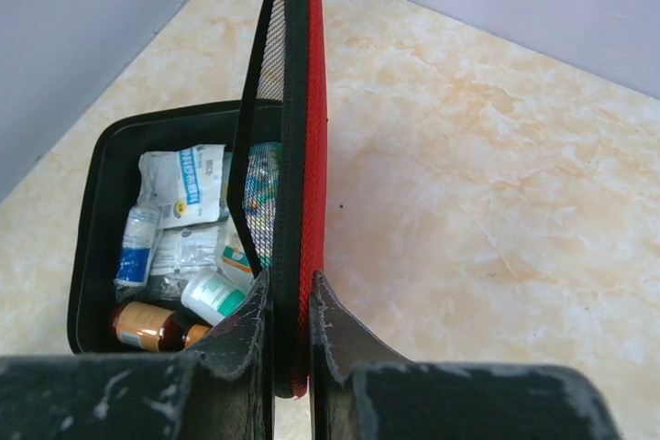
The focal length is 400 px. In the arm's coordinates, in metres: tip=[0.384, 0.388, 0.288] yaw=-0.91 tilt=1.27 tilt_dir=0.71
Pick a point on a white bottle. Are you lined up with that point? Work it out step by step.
White bottle: at (212, 297)
Where the gripper would land if lowered straight down: (294, 277)
Error right in the picture ≈ -0.118 m
Error up in the picture ≈ 0.041 m, after correcting for the viewing angle (in raw pixels, the point is below the landing spot)
Picture right, in the arm's axes = (cos(yaw), sin(yaw)) = (cos(-0.91), sin(-0.91)) = (0.614, -0.790)
Picture up, in the arm's axes = (-sin(yaw), cos(yaw)) = (0.790, 0.614)
Move = error right * picture right + error up * picture up = -0.118 * (0.614, -0.790) + 0.041 * (0.790, 0.614) = (-0.040, 0.118) m
Goal = tip + move = (0.384, 0.388) + (-0.040, 0.118) = (0.344, 0.506) m
Length of the move = sqrt((-0.040)^2 + 0.118^2) = 0.125 m
Lined up (within 0.02 m)? 0.125 >= 0.02, so no
